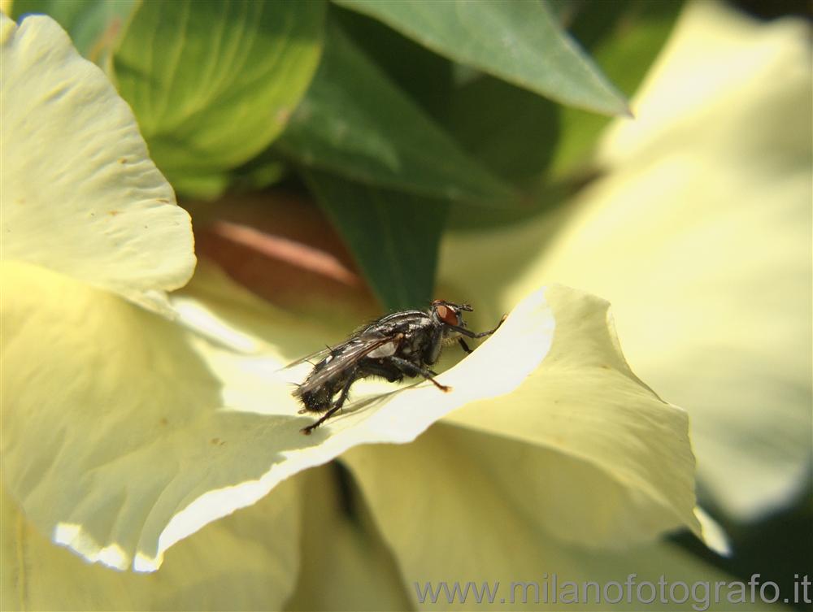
Q1. The fly located at (383, 355) is how far from the camera, in centimetres? Just the number.
A1. 8.6

Q2. I'd like to know the width of the fly located at (383, 355). Report lengths in centimetres. Just the number.
A2. 0.4

Q3. So how long's the fly located at (383, 355), in centimetres? Just the number.
A3. 1.3

